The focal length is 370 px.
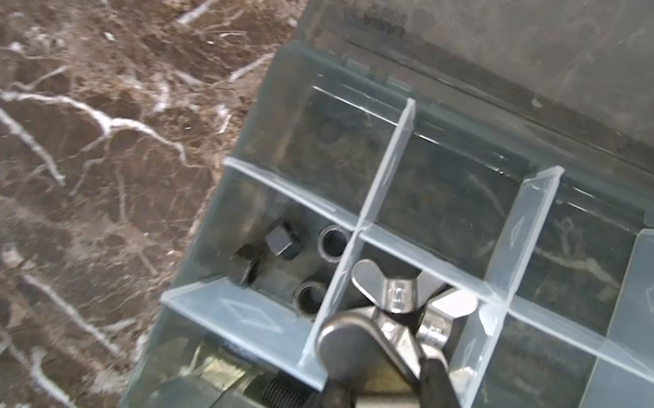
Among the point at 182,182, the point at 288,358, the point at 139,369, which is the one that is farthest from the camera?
the point at 182,182

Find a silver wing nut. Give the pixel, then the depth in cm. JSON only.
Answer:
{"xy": [348, 348], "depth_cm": 9.2}

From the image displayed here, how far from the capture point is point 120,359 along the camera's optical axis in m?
0.263

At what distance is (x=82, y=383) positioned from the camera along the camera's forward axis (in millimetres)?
269

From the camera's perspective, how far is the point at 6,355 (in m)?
0.282

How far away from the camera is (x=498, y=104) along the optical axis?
207 mm

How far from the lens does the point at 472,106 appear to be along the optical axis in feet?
0.691

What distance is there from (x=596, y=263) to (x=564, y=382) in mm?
65

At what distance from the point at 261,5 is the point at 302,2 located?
28mm

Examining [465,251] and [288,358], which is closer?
[288,358]

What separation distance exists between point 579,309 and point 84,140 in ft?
1.078

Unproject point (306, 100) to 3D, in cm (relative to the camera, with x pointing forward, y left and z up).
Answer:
(23.6, 1.2, 6.2)

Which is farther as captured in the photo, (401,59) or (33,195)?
(33,195)

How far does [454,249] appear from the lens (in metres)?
0.211

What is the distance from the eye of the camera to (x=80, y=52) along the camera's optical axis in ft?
0.913

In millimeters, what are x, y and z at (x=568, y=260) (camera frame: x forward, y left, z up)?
(196, -140, -31)

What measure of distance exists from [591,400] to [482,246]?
3.66 inches

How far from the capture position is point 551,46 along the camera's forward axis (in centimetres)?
20.0
